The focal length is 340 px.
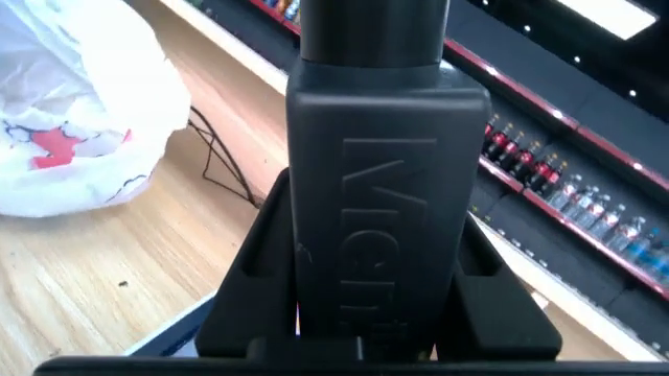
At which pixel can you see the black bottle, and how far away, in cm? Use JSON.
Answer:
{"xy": [377, 209], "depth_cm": 6.3}

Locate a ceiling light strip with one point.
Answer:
[627,13]

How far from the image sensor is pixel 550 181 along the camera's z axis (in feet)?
6.244

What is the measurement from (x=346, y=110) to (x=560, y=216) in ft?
6.470

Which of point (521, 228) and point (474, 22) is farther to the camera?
point (474, 22)

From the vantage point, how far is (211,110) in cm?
57.6

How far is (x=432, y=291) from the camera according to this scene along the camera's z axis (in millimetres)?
73

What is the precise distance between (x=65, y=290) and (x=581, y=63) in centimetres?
254.4

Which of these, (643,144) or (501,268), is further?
(643,144)

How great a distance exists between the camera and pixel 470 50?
208.5 centimetres

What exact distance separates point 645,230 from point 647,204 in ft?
0.485

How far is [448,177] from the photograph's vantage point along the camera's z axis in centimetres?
5.9

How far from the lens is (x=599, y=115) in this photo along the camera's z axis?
1.926 meters

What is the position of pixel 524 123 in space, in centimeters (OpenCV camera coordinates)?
(113.5, -38.5, 200.7)

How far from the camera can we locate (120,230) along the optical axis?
29.4 centimetres

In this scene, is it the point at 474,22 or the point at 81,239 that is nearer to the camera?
the point at 81,239

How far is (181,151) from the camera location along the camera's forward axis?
496 mm

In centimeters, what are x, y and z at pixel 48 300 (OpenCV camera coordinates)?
(-17.2, 6.8, 20.8)

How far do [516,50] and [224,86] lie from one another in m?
2.075
